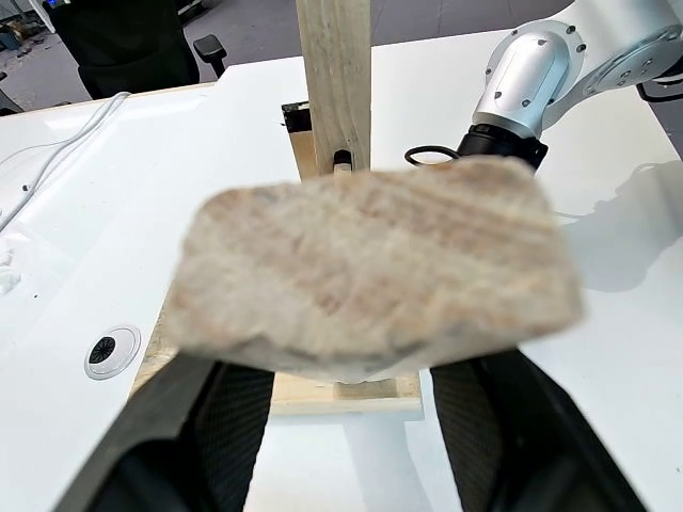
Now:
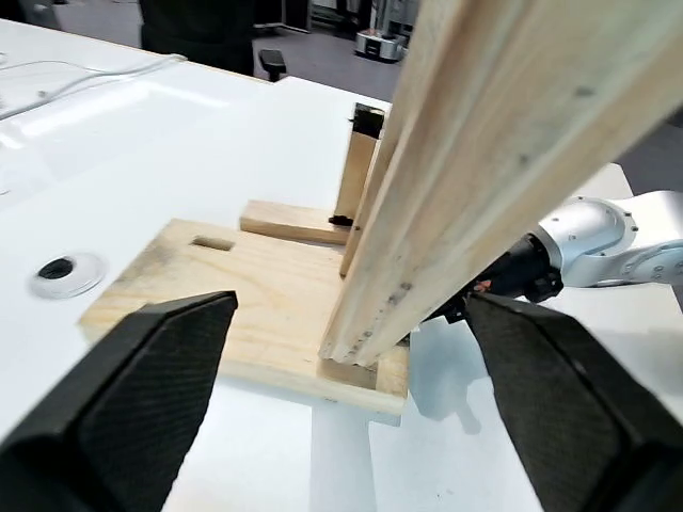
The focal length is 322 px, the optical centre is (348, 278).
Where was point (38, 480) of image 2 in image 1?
on the gripper
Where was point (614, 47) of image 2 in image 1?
moved
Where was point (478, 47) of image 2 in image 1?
moved
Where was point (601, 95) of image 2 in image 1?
moved
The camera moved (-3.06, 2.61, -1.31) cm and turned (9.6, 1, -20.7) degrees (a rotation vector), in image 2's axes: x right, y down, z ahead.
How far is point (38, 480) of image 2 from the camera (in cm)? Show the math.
Same point in image 1: it moves with the camera, so can't triangulate
Depth by eye: about 4.3 cm
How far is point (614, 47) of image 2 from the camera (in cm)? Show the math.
Same point in image 1: it moved, so can't triangulate
Depth by eye: about 5.8 cm
